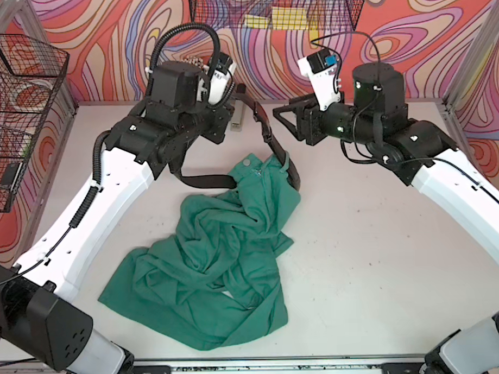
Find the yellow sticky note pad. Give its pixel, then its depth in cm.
(286, 21), 85.3 cm
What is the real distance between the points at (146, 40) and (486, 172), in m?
1.017
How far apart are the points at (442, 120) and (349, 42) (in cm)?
38.8
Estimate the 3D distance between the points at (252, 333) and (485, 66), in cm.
94.7
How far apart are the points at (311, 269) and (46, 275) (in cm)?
61.6
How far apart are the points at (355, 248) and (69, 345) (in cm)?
66.2
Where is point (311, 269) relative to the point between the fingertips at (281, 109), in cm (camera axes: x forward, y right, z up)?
16.4, 8.4, -34.8
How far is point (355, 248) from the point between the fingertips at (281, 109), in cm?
41.0
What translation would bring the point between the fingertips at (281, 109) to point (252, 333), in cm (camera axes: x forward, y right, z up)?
4.4, -5.2, -43.4
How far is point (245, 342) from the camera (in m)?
0.785
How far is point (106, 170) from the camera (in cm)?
49.4
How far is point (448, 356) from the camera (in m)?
0.636
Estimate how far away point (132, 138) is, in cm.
52.1
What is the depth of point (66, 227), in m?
0.452
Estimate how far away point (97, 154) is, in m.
0.498
